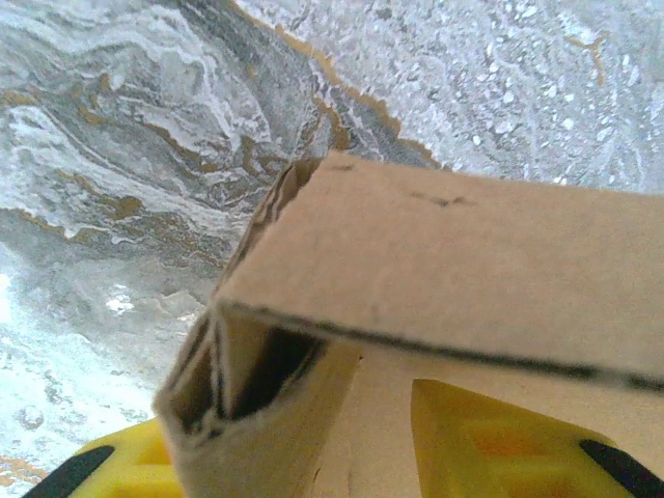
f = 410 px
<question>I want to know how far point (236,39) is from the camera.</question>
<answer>Approx. 3.2 inches</answer>
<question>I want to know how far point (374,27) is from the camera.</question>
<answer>Approx. 3.5 inches</answer>
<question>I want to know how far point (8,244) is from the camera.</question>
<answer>Approx. 3.3 inches</answer>
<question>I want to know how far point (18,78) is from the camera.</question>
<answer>Approx. 2.8 inches</answer>
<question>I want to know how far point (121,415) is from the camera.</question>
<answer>Approx. 4.3 inches</answer>
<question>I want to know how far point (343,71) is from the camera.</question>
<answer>Approx. 3.5 inches</answer>
